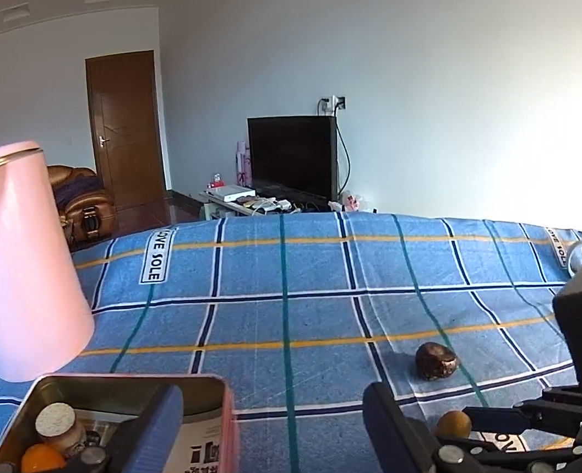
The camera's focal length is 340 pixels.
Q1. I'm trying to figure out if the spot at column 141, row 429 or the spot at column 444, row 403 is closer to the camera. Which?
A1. The spot at column 141, row 429

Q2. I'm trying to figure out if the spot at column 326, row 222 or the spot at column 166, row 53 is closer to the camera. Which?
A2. The spot at column 326, row 222

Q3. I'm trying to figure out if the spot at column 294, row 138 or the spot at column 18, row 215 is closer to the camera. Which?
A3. The spot at column 18, row 215

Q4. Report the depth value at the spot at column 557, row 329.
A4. About 290 millimetres

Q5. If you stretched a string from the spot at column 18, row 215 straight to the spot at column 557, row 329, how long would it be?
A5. About 556 millimetres

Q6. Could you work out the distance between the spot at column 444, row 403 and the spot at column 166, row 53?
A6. About 4459 millimetres

